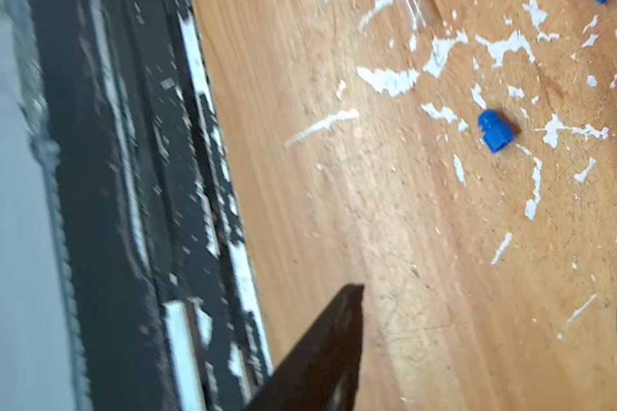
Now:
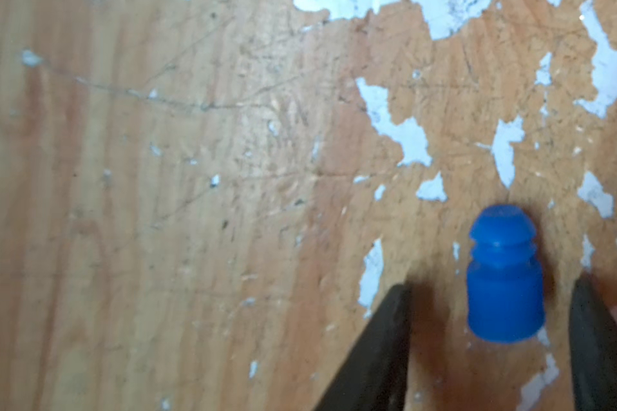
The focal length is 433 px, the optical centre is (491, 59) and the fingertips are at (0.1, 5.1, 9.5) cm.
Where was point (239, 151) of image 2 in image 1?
[396, 154]
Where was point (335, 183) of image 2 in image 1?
[431, 145]
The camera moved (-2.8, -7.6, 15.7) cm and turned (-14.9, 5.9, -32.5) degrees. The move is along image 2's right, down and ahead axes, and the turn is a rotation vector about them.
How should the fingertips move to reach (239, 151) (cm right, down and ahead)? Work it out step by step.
In image 1: (396, 154)
Lens distortion: small
With the camera's turn undone = (396, 154) rotated by (14.9, -5.9, 32.5) degrees = (345, -33)
Disparity in y = -33 − 151 = -184 px
Pixels from centre = -33 − 59 = -92 px
Depth = (focal length × move down − pixels from centre × move ahead) / disparity = (433 × (-7.6) − (-92) × 15.7) / (-184) = (-3290.8 − (-1444.4)) / (-184) = -1846.4 / (-184) = 10.0 cm
Right of the camera = (x − centre x) × depth / focal length = (239 − 491) × 10.0 / 433 = -5.8 cm
Down from the camera = (y − centre y) × depth / focal length = (151 − 59) × 10.0 / 433 = 2.1 cm
Offset = (right, down, depth) − fingertips = (-5.8, 2.1, 10.0) − (0.1, 5.1, 9.5) = (-5.9, -3.0, 0.5) cm
Would the fingertips close on that exact spot? no
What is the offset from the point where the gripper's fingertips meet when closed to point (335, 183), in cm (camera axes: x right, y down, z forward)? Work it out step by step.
In image 1: (431, 145)
Lens distortion: small
With the camera's turn undone = (431, 145) rotated by (14.9, -5.9, 32.5) degrees = (381, -21)
Disparity in y = -21 − 183 = -204 px
Pixels from centre = -21 − 59 = -80 px
Depth = (focal length × move down − pixels from centre × move ahead) / disparity = (433 × (-7.6) − (-80) × 15.7) / (-204) = (-3290.8 − (-1256)) / (-204) = -2034.8 / (-204) = 10.0 cm
Right of the camera ≈ -3.6 cm
Down from the camera ≈ 2.7 cm
Offset = (right, down, depth) − fingertips = (-3.6, 2.7, 10.0) − (0.1, 5.1, 9.5) = (-3.7, -2.4, 0.5) cm
Would the fingertips close on that exact spot? no
